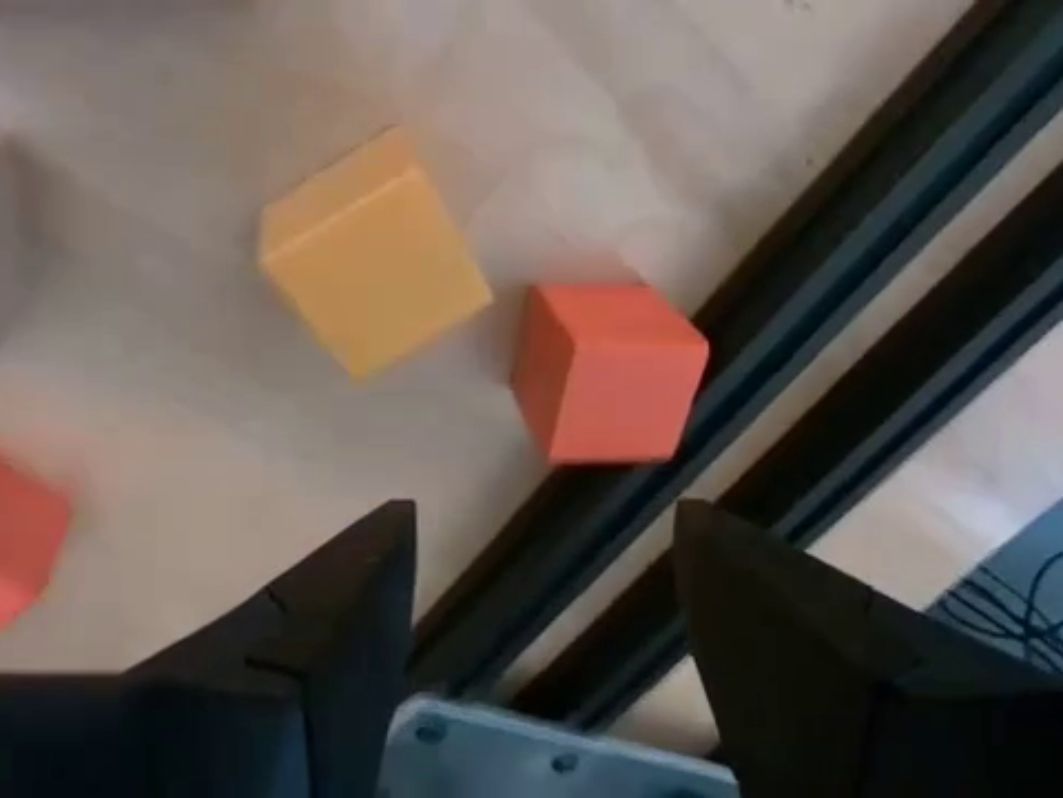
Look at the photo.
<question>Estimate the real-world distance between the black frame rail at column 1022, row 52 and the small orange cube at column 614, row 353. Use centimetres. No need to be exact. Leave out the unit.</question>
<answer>10</answer>
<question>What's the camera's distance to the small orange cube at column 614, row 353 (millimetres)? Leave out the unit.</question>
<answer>146</answer>
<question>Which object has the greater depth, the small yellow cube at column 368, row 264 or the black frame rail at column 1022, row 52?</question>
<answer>black frame rail</answer>
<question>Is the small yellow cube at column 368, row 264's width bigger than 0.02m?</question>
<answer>yep</answer>
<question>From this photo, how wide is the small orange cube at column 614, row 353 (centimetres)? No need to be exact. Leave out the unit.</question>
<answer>4</answer>
